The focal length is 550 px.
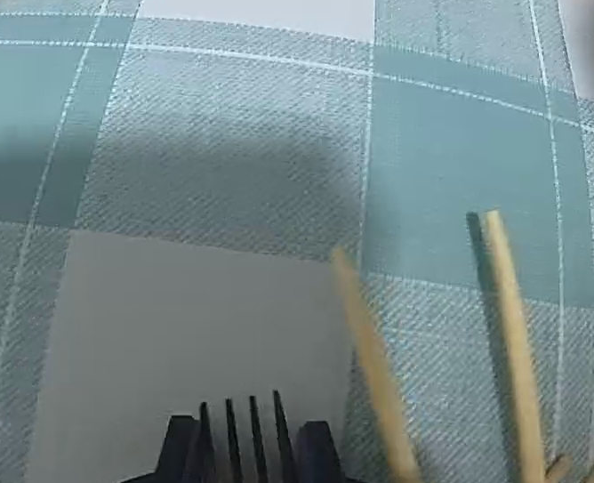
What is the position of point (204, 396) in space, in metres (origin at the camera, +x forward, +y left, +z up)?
(0.124, 0.021, -0.036)

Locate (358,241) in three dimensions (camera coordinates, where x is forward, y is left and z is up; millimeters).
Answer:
(141, -16, 0)

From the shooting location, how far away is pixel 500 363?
135mm

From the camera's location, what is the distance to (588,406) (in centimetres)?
13.3

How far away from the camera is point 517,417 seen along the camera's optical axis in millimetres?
128

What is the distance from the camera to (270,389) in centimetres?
12.6

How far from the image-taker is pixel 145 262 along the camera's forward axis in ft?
0.439

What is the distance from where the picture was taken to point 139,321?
12.9cm

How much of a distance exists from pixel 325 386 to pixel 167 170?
0.069m

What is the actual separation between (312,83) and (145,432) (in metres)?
0.106

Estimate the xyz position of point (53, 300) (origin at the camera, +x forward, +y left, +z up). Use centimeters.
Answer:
(12.8, 6.1, -1.4)

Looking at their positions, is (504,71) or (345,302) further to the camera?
(504,71)

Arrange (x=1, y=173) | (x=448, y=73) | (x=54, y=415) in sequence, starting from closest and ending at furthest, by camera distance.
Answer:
(x=54, y=415)
(x=1, y=173)
(x=448, y=73)

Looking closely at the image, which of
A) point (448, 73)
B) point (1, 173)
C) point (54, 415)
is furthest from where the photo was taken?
point (448, 73)

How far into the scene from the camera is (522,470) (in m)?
0.124

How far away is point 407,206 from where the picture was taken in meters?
0.146

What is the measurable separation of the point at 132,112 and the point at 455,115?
94mm

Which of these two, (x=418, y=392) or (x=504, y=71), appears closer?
(x=418, y=392)

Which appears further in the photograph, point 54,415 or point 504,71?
point 504,71

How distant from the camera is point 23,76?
150 millimetres

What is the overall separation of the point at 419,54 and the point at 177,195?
8.8 centimetres

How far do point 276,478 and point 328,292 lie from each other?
0.154 ft

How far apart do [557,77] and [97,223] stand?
15.5cm
